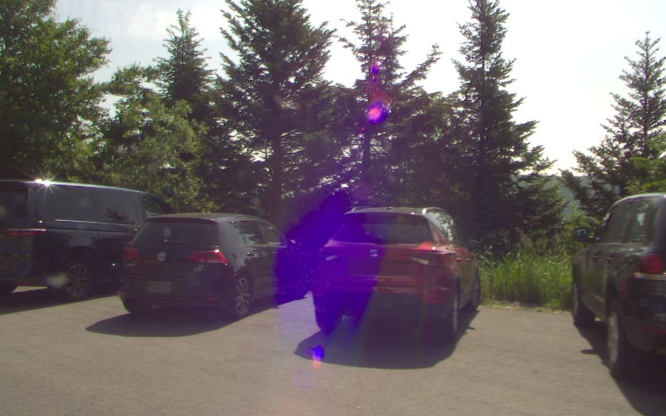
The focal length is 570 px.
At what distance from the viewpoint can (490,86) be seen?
1812 centimetres

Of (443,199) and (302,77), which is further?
(443,199)

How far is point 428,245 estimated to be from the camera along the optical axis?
6.35 meters

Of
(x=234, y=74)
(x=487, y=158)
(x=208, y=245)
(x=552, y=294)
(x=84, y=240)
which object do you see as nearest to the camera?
(x=208, y=245)

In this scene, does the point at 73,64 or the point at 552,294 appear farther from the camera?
the point at 73,64

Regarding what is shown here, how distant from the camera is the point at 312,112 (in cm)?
1563

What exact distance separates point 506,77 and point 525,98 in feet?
4.73

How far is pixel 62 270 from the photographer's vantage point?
357 inches

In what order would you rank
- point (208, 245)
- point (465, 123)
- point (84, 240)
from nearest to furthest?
point (208, 245)
point (84, 240)
point (465, 123)

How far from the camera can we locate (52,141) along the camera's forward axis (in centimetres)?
1837

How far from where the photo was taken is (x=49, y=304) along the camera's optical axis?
8.86 metres

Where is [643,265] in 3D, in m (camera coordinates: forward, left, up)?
(4.87, -2.69, -0.47)

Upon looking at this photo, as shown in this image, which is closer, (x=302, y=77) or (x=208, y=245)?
(x=208, y=245)

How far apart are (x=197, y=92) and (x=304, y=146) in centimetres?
988

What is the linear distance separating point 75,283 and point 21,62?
13906 mm

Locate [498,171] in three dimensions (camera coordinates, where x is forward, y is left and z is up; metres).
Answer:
(18.73, -5.52, 1.17)

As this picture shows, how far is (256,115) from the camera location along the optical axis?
15.3m

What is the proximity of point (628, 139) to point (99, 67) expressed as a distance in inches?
715

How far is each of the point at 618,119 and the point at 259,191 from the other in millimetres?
11479

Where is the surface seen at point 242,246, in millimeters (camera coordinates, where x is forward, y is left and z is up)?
(8108, 1282, -521)

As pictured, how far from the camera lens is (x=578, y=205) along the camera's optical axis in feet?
70.3

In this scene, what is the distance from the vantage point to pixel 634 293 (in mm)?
4764

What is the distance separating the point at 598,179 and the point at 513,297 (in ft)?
29.9
